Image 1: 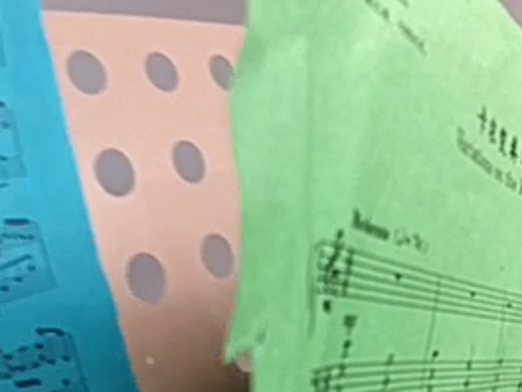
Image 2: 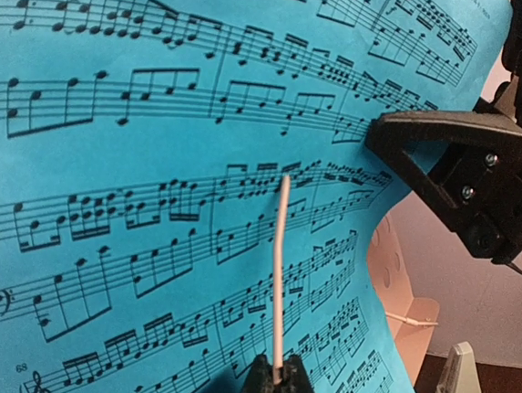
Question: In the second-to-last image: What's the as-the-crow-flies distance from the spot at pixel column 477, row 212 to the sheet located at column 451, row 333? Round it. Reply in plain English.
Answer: Straight-line distance, the spot at pixel column 477, row 212 to the sheet located at column 451, row 333: 3 cm.

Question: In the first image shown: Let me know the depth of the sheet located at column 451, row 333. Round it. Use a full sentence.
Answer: The sheet located at column 451, row 333 has a depth from the camera of 13 cm.

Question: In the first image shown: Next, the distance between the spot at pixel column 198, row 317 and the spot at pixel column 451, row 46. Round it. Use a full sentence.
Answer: Between the spot at pixel column 198, row 317 and the spot at pixel column 451, row 46, the distance is 18 cm.

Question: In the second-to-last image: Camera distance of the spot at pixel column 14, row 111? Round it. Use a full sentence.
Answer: The camera sees the spot at pixel column 14, row 111 at a depth of 22 cm.

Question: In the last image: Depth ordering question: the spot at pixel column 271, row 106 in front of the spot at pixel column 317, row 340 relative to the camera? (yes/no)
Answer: yes

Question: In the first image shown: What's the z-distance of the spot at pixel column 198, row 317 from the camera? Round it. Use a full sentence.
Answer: From where the picture was taken, the spot at pixel column 198, row 317 is about 27 cm away.

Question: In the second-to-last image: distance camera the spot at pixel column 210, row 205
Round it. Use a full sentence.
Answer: Relative to the camera, the spot at pixel column 210, row 205 sits at a depth of 30 cm.

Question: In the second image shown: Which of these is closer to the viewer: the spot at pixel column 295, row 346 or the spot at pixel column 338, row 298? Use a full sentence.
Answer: In the depth comparison of the spot at pixel column 295, row 346 and the spot at pixel column 338, row 298, the closer one is the spot at pixel column 295, row 346.

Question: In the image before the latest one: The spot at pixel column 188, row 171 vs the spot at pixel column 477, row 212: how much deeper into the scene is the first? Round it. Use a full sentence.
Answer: The depth gap between the spot at pixel column 477, row 212 and the farther spot at pixel column 188, row 171 is 16 cm.

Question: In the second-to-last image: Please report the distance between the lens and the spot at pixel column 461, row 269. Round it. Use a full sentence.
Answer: The z-distance from the camera to the spot at pixel column 461, row 269 is 13 cm.

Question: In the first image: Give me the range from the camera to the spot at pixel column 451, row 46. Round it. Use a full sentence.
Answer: From where the picture was taken, the spot at pixel column 451, row 46 is about 12 cm away.

